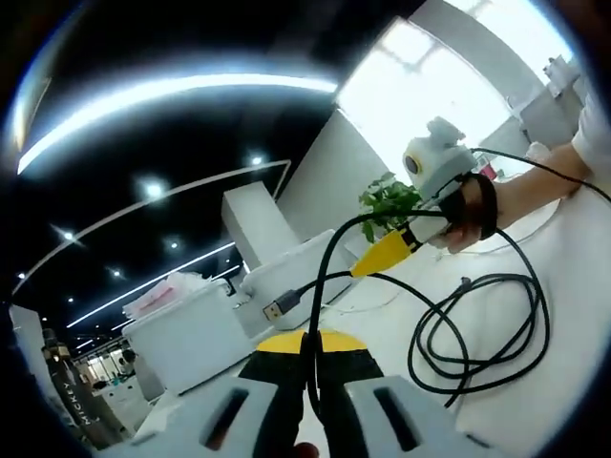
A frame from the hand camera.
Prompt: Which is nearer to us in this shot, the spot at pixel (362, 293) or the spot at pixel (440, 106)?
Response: The spot at pixel (362, 293) is the nearer one.

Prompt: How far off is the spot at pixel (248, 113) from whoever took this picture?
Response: 218.0 cm.

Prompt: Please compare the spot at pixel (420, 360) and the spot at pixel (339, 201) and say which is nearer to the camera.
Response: It looks like the spot at pixel (420, 360) is nearer.

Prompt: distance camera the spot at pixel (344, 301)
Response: 63.5 cm or so.

